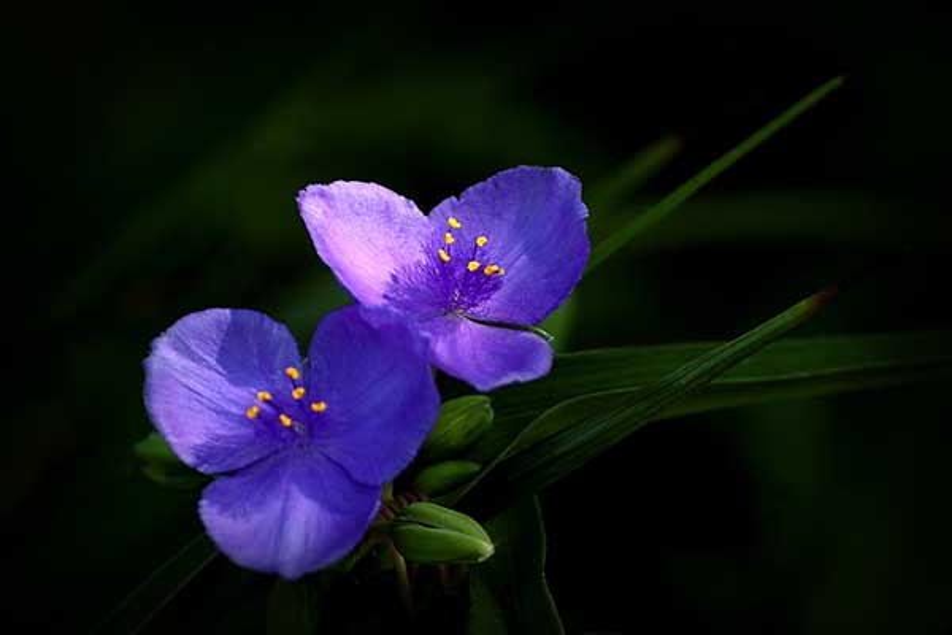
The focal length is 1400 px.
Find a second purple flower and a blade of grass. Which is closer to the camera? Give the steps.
Second purple flower: at (460, 262), depth ~ 19.2 cm
Blade of grass: at (632, 407), depth ~ 17.1 cm
Depths: 17.1 < 19.2
Closer to the camera: blade of grass
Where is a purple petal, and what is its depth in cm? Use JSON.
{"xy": [287, 513], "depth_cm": 16.7}
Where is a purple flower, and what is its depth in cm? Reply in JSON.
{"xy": [292, 427], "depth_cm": 17.8}
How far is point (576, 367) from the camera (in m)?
0.19
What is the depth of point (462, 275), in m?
0.19
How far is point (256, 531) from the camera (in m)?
0.16
